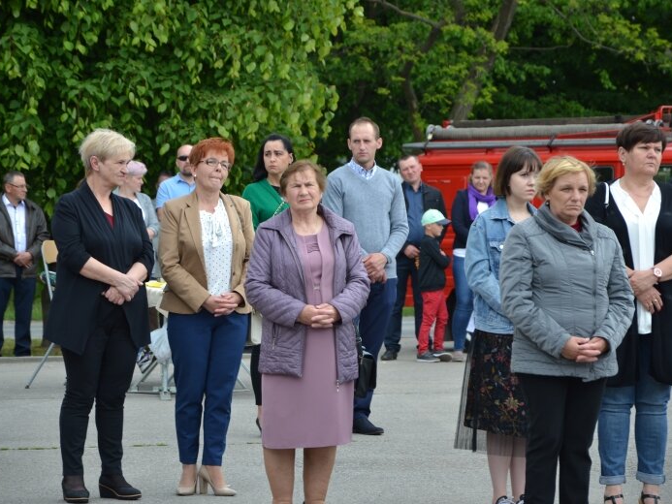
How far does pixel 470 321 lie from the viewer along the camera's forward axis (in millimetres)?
25148

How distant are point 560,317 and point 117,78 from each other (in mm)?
16557

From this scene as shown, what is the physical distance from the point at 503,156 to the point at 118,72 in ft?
48.2

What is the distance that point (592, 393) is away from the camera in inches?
423

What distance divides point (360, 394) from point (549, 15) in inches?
1445

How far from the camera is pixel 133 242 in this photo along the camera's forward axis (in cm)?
1334

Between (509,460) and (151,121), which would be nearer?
(509,460)

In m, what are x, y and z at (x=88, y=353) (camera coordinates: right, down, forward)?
(-1.37, 0.56, 12.86)

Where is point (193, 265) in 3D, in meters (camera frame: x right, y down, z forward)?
(-0.82, 0.08, 13.42)

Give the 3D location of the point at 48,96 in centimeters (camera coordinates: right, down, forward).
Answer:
(-333, -180, 2700)

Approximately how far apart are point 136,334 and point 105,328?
0.74 ft

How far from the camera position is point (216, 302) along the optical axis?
13117mm

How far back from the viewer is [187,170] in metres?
22.6

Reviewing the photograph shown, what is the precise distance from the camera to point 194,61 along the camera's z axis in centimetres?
2686

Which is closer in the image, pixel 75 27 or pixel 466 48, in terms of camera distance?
pixel 75 27

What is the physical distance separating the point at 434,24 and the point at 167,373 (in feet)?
88.7

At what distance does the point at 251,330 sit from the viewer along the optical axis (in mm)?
15630

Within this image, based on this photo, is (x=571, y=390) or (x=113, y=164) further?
(x=113, y=164)

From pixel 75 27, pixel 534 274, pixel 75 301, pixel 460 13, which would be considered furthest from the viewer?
pixel 460 13

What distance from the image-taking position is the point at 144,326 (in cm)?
1328

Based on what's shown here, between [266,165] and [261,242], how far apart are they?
395cm

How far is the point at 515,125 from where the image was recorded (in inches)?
1338

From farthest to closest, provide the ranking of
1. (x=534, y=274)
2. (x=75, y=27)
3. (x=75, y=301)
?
(x=75, y=27)
(x=75, y=301)
(x=534, y=274)
